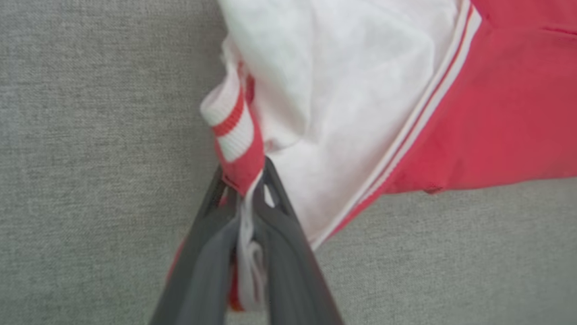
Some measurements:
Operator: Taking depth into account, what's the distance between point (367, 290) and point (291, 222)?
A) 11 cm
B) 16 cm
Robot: A
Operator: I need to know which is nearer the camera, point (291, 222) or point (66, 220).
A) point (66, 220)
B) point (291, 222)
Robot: B
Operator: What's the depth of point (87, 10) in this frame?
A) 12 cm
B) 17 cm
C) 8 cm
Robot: A
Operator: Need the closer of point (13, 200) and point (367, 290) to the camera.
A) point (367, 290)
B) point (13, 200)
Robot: B
